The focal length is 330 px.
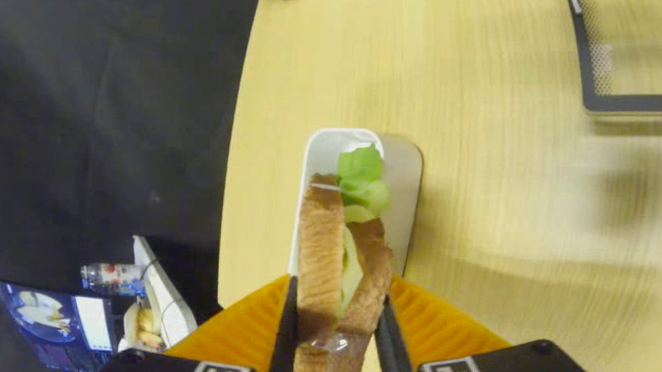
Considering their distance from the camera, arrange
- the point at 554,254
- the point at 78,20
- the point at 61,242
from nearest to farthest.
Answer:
the point at 554,254 → the point at 78,20 → the point at 61,242

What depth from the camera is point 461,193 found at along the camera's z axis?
0.667 feet

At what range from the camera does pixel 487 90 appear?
18.8 centimetres

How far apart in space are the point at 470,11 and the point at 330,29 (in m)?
0.151

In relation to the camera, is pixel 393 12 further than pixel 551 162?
Yes

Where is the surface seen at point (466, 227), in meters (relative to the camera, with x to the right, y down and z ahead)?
(0.086, 0.033, 0.200)

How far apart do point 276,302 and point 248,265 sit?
29.4cm

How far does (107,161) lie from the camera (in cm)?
61.6

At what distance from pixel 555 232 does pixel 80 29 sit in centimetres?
83.4

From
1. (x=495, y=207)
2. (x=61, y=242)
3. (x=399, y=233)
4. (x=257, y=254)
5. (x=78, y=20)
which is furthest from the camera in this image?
(x=61, y=242)

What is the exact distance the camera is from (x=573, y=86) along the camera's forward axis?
0.147m

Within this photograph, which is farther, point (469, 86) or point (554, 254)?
point (469, 86)

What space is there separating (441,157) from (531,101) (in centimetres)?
7.6

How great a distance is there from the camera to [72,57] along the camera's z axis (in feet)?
1.584

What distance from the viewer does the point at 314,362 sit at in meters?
0.112

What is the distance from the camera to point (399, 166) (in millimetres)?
208

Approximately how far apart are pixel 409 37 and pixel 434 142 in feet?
0.330

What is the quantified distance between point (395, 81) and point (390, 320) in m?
0.201

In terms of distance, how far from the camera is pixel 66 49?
0.467 metres

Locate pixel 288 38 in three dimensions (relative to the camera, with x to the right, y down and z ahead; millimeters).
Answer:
(-51, -196, 348)

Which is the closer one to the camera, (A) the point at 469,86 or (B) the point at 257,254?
(A) the point at 469,86

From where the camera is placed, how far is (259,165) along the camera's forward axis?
1.248 feet

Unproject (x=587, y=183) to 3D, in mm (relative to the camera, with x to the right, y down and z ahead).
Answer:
(142, 4, 143)
